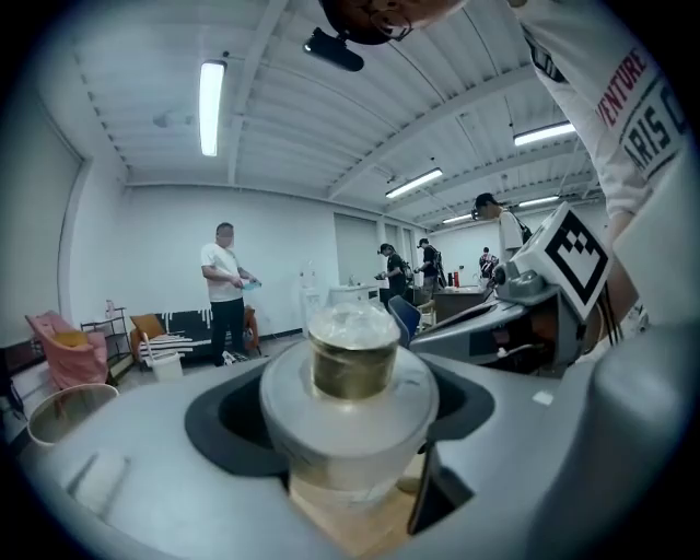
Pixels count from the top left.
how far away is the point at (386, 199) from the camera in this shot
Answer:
4.10 m
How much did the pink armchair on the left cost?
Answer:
Can't tell from the photo.
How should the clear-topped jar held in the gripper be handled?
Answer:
Grip it gently and keep it upright.
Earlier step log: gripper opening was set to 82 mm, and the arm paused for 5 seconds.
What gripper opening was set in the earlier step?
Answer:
The gripper opening was set to 82 mm.
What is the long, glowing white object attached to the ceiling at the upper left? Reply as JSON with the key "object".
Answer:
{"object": "ceiling light"}
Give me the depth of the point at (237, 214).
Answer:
2.51 m
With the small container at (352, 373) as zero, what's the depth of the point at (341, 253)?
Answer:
3.85 m
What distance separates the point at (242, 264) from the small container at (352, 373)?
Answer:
3.10 m
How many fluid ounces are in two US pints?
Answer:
32 fluid ounces
